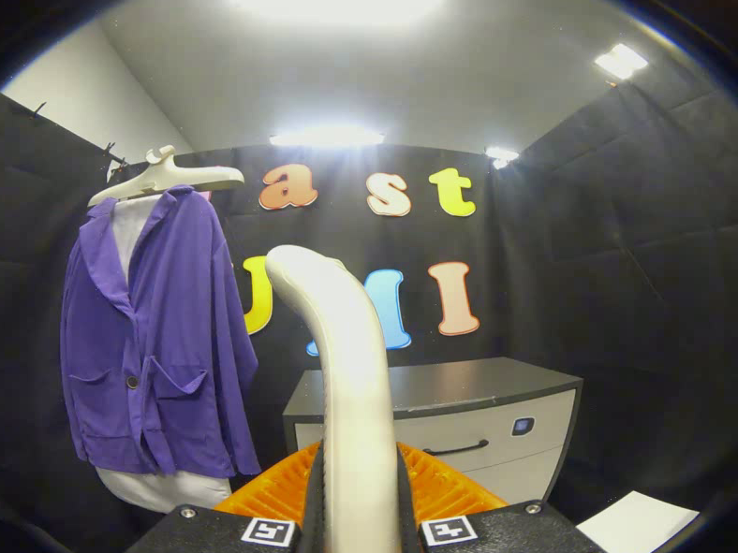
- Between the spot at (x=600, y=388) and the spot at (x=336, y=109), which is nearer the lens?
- The spot at (x=600, y=388).
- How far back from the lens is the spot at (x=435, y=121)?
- Roughly 272.4 centimeters.
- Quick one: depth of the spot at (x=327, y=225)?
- Roughly 109.7 centimeters.
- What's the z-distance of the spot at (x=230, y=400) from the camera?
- Roughly 39.7 centimeters.
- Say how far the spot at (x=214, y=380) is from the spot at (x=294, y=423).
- Roughly 15.3 centimeters.
